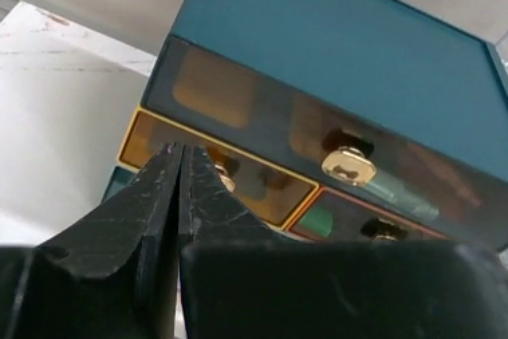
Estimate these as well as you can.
Please state which is smaller in reality, the brass knob at pixel [346, 164] or the teal box at pixel [290, 62].
[a] the brass knob
[b] the teal box
a
Within the camera frame, is the brass knob at pixel [346, 164] situated up or down from the teal box at pixel [290, 62]?
[a] up
[b] down
b
State which way the brass knob at pixel [346, 164] must move sideways for it to be horizontally centred in the photo.
[a] left
[b] right
a
